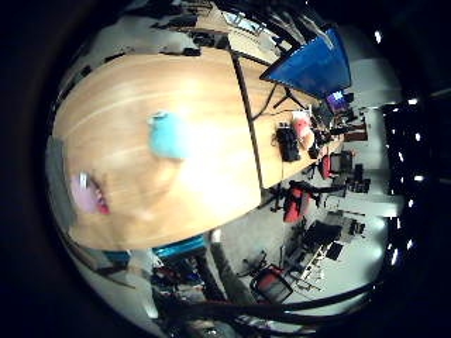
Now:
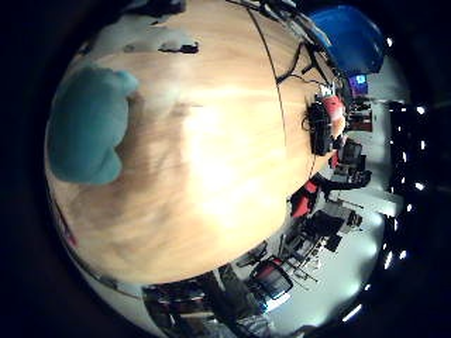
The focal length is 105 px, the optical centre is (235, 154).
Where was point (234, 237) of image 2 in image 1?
[228, 200]
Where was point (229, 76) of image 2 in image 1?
[225, 126]
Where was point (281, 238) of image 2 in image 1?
[280, 250]
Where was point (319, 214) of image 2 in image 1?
[317, 224]
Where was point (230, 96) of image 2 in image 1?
[226, 134]
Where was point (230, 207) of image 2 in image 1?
[226, 180]
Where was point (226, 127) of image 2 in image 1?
[224, 146]
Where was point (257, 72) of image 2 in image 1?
[237, 121]
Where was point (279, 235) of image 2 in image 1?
[279, 247]
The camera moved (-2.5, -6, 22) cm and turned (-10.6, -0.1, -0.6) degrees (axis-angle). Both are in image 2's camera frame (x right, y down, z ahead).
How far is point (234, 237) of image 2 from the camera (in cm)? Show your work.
Same point in image 1: (228, 200)
Lens distortion: too large to triangulate
Depth by eye ≈ 16.7 cm
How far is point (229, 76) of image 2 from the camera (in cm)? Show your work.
Same point in image 1: (225, 126)
Lens distortion: too large to triangulate
Depth by eye ≈ 12.6 cm
